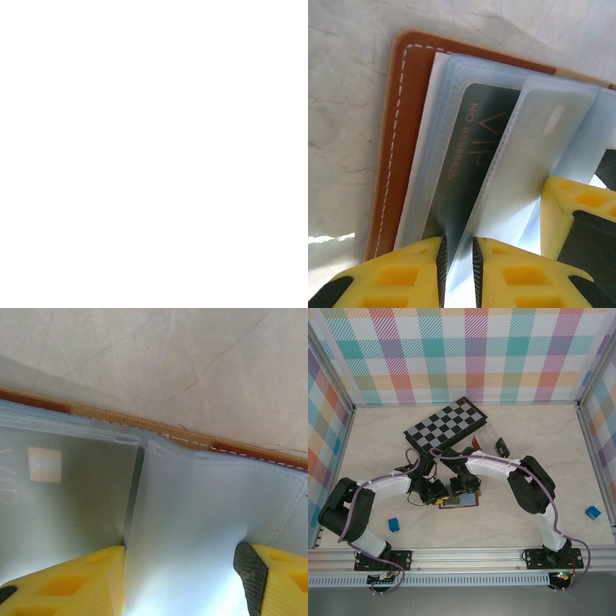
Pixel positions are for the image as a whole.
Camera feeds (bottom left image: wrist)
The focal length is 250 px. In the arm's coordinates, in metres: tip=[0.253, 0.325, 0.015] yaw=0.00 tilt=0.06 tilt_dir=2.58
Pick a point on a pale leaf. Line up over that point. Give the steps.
Pale leaf: pixel (191, 501)
Spot straight below the gripper: (186, 558)
Gap right in the picture ~ 0.002 m
Gap up in the picture ~ 0.028 m
Picture right, in the arm's axes = (cos(yaw), sin(yaw)) = (cos(0.00), sin(0.00)) = (1.000, 0.000)
Picture up, in the arm's axes = (-sin(yaw), cos(yaw)) = (0.000, 1.000)
Move = gap right * picture right + gap up * picture up = 0.002 * (1.000, 0.000) + 0.028 * (0.000, 1.000) = (0.002, 0.028) m
New position = tip + move = (0.253, 0.325) + (0.002, 0.028) = (0.255, 0.353) m
Length of the move = sqrt(0.002**2 + 0.028**2) = 0.028 m
Lined up already (within 0.02 m)? 0.028 >= 0.02, so no
